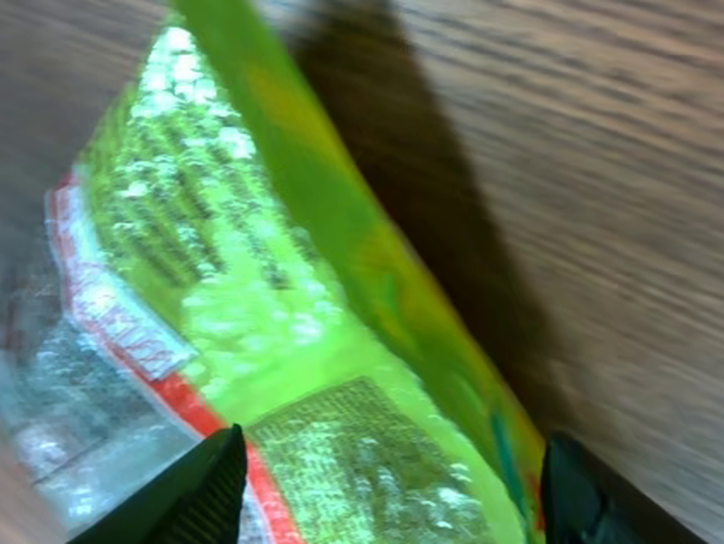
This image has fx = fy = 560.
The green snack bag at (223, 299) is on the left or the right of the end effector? left
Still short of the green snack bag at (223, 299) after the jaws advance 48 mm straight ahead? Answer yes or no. No.
